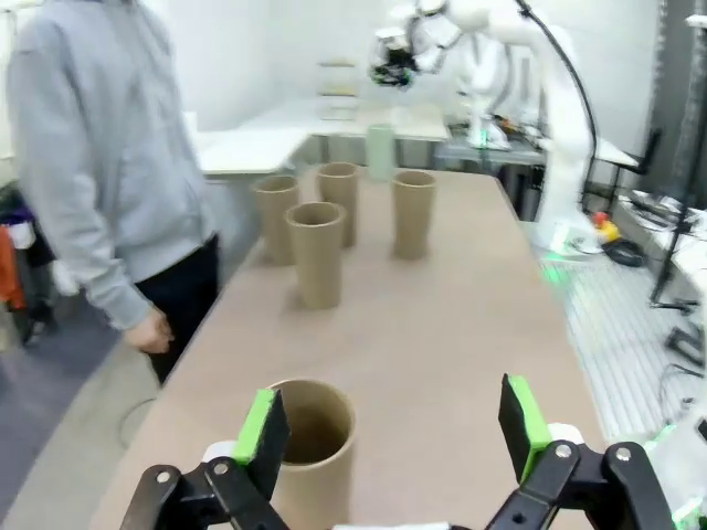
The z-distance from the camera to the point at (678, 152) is 2.891 metres.
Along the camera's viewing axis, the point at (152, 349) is 0.729 metres out.
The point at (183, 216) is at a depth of 0.768 metres.
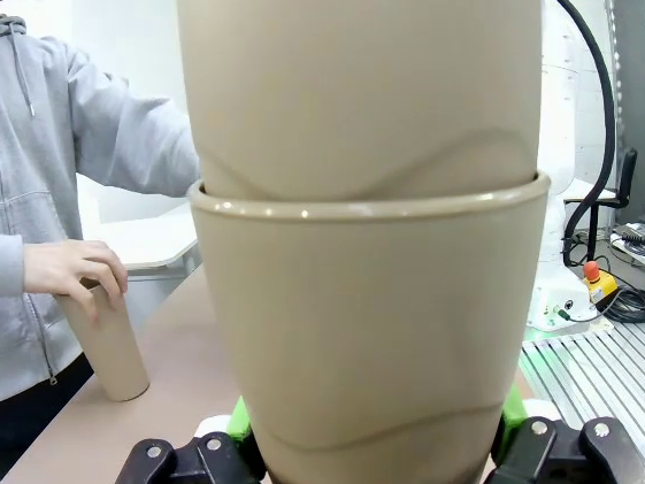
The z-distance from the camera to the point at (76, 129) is 0.603 metres.
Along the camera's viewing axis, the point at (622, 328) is 0.745 metres out.
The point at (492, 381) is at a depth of 0.079 metres.
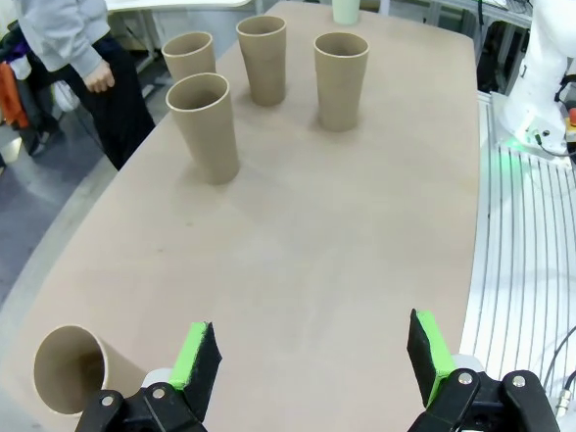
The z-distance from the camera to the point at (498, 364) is 0.501 metres.
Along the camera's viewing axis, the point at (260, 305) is 0.446 metres out.
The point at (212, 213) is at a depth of 0.532 metres.
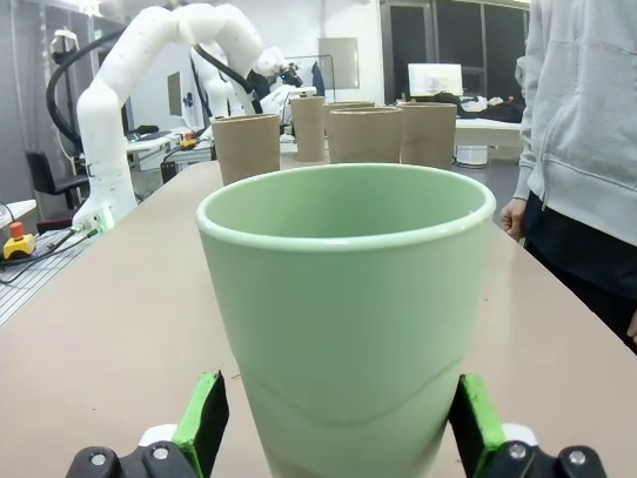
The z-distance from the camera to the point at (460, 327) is 0.092 metres.
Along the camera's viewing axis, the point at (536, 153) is 0.665 metres out.
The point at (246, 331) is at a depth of 0.090 metres.
